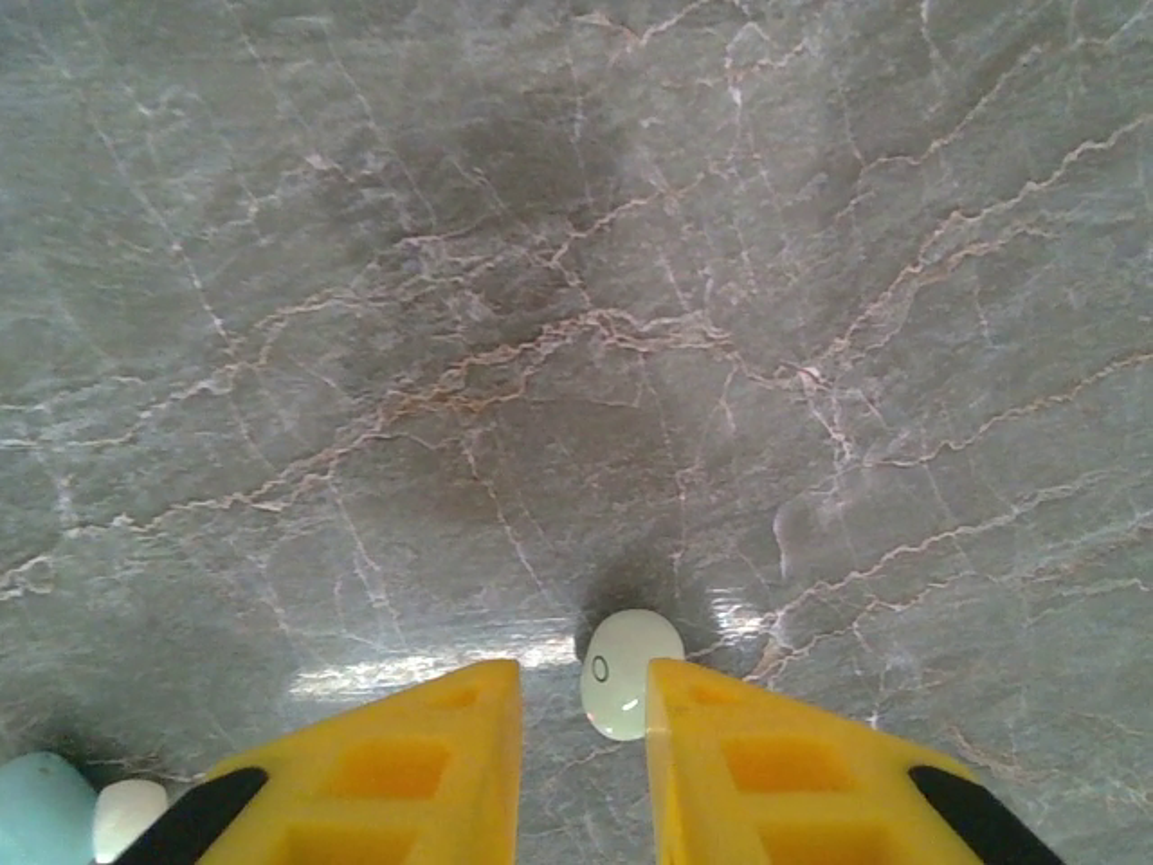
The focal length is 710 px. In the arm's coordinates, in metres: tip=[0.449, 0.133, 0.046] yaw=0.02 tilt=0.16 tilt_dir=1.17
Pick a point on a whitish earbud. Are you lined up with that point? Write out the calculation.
Whitish earbud: at (627, 671)
Spot straight below the gripper: (575, 590)
Offset right in the picture ~ 0.007 m
Offset up in the picture ~ -0.007 m
Picture right, in the arm's axes = (cos(yaw), sin(yaw)) = (cos(0.02), sin(0.02)) = (1.000, 0.020)
Picture up, in the arm's axes = (-sin(yaw), cos(yaw)) = (-0.020, 1.000)
Move = offset right * picture right + offset up * picture up = 0.007 * (1.000, 0.020) + (-0.007) * (-0.020, 1.000) = (0.007, -0.007) m
New position = tip + move = (0.449, 0.133) + (0.007, -0.007) = (0.456, 0.126) m
Distance to move = sqrt(0.007**2 + (-0.007)**2) = 0.010 m
Lined up (within 0.02 m)? 0.010 < 0.02, so yes
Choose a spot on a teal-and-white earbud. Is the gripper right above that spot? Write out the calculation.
Teal-and-white earbud: at (63, 806)
Spot straight below the gripper: (575, 590)
Offset right in the picture ~ -0.082 m
Offset up in the picture ~ -0.028 m
Picture right, in the arm's axes = (cos(yaw), sin(yaw)) = (cos(0.02), sin(0.02)) = (1.000, 0.020)
Picture up, in the arm's axes = (-sin(yaw), cos(yaw)) = (-0.020, 1.000)
Move = offset right * picture right + offset up * picture up = -0.082 * (1.000, 0.020) + (-0.028) * (-0.020, 1.000) = (-0.081, -0.030) m
New position = tip + move = (0.449, 0.133) + (-0.081, -0.030) = (0.368, 0.103) m
Distance to move = sqrt((-0.081)**2 + (-0.030)**2) = 0.086 m
Lined up (within 0.02 m)? 0.086 >= 0.02, so no
